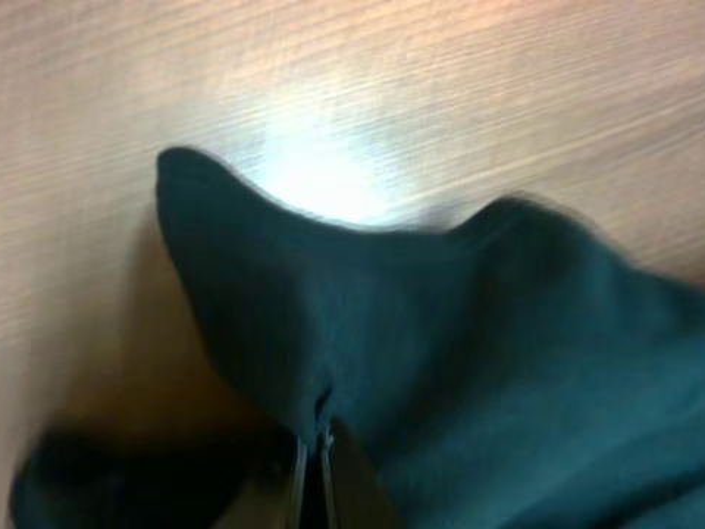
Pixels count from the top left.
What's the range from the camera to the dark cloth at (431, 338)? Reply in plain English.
Maybe 0.236 m.
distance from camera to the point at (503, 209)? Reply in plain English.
Around 0.256 m.
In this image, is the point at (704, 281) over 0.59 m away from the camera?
nope
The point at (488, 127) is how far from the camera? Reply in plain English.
Roughly 0.256 m.
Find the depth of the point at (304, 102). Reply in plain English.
It's 0.232 m away.
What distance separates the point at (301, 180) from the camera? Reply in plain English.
Roughly 0.231 m.
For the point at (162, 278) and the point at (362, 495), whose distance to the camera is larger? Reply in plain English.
I think the point at (162, 278).
